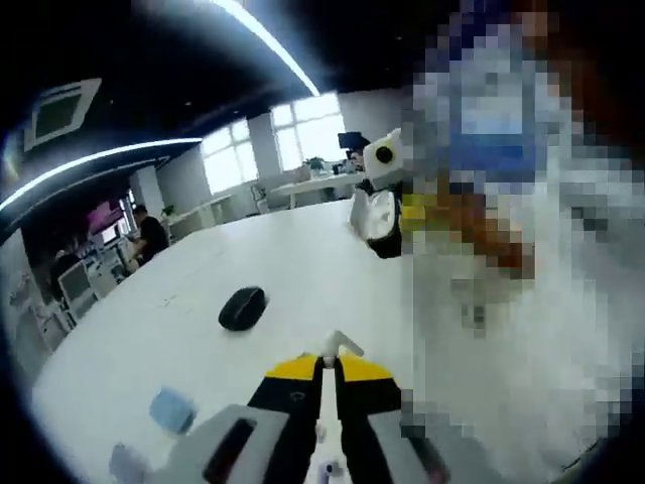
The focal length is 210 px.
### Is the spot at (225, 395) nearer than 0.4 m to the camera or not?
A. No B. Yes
B.

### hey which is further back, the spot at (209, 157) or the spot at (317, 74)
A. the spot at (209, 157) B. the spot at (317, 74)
A.

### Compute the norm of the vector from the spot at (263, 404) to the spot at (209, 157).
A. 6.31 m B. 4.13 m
A.

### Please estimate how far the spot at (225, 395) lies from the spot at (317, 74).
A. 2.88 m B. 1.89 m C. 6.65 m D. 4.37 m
D.

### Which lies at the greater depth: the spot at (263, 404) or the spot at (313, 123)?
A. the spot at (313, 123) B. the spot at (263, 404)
A.

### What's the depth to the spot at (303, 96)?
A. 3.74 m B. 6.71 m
A.

